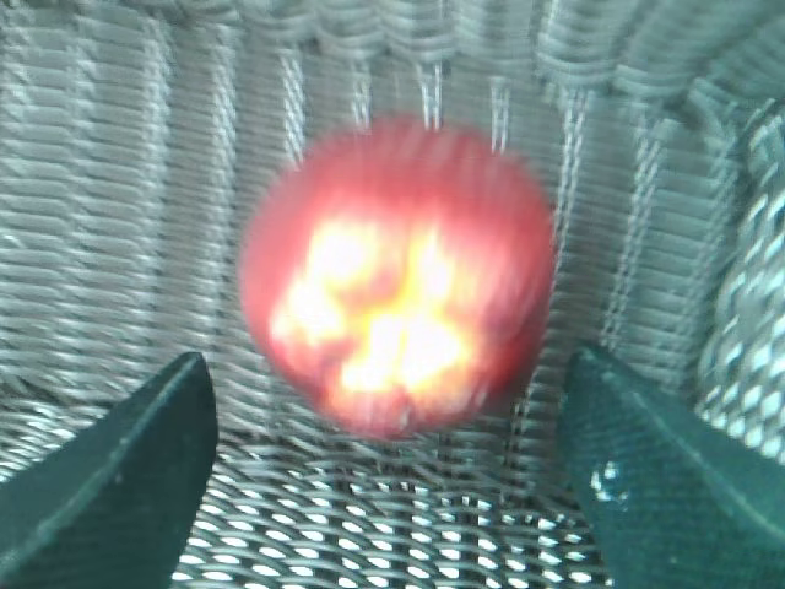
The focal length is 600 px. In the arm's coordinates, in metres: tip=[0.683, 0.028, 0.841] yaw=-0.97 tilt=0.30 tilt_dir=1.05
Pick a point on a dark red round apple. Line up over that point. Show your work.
Dark red round apple: pixel (396, 264)
Spot straight below the gripper: (410, 330)
Offset right in the image ≈ 0.002 m
Offset up in the image ≈ 0.028 m
Image right, in the arm's axes = (cos(yaw), sin(yaw)) = (cos(-0.97), sin(-0.97)) = (0.565, -0.825)
Image up, in the arm's axes = (-sin(yaw), cos(yaw)) = (0.825, 0.565)
Move = offset right * image right + offset up * image up = 0.002 * (0.565, -0.825) + 0.028 * (0.825, 0.565) = (0.024, 0.014) m
Goal = tip + move = (0.683, 0.028) + (0.024, 0.014) = (0.707, 0.042) m
Length of the move = sqrt(0.024^2 + 0.014^2) = 0.028 m
Lined up already (within 0.02 m)? 0.028 >= 0.02, so no
